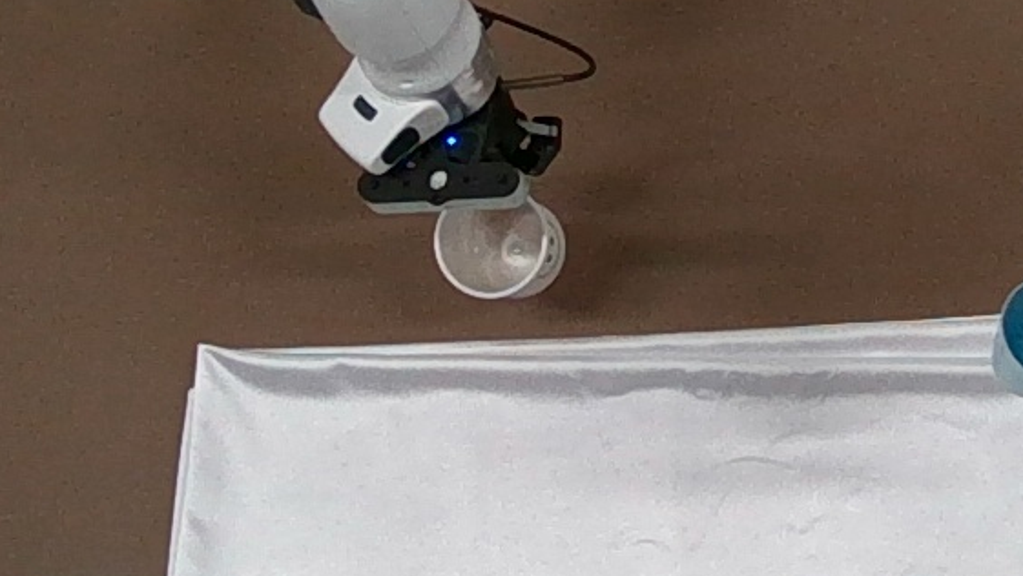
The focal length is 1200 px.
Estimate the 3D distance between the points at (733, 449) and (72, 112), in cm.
73.7
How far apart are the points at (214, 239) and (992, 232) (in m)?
0.736
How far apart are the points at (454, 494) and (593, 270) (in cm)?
23.8
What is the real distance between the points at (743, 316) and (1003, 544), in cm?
30.1
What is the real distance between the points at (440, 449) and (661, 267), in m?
0.260
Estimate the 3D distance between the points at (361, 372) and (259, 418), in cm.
10.1
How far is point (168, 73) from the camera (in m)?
1.209
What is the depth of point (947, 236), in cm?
113.1
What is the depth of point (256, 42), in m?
1.209
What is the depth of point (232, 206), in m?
1.159
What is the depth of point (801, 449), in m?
1.058
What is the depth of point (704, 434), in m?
1.063
